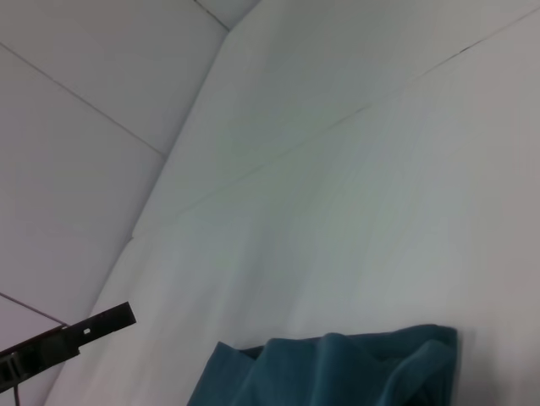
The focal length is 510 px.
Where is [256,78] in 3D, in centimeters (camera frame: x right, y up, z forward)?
(-2.3, 20.9, 86.3)

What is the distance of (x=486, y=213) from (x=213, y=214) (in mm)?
421

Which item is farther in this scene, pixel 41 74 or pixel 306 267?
pixel 41 74

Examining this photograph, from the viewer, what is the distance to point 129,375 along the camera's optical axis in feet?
2.013

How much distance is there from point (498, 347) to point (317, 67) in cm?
48.3

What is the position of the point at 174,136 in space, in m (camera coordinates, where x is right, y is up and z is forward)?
(-0.200, 0.141, 1.082)

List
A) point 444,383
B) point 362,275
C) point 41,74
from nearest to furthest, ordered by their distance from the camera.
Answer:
point 444,383 → point 362,275 → point 41,74

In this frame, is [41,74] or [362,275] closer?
[362,275]

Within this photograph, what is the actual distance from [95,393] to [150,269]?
0.183m

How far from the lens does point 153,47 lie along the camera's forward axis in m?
1.083

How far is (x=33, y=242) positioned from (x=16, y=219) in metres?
0.046

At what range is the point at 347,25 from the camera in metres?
0.666

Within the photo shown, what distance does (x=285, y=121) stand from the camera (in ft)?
2.147

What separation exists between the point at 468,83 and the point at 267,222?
24.0 centimetres

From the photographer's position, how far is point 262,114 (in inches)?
29.12

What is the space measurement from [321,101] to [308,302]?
27.9 centimetres

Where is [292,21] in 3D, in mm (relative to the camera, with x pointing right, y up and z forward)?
(38, 308, 876)

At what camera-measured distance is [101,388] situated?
65.9 cm

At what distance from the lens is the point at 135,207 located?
3.267 ft

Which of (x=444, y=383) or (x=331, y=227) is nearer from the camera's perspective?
(x=444, y=383)

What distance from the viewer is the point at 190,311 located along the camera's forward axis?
569 mm

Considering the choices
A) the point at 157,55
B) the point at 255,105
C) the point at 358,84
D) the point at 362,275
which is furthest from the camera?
the point at 157,55

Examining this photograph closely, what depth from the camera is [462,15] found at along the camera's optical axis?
0.458 metres
